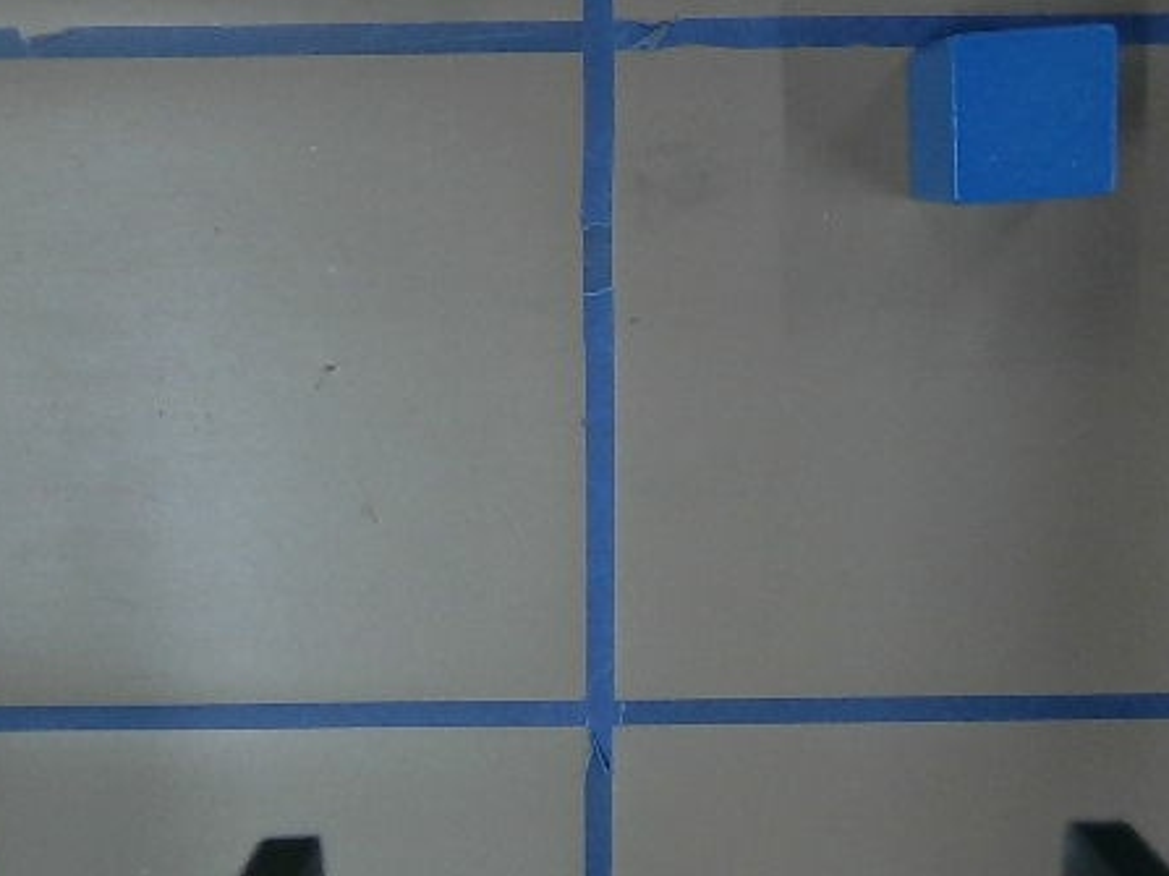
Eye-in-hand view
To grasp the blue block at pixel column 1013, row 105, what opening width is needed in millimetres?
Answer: 62
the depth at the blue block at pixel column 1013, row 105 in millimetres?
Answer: 357
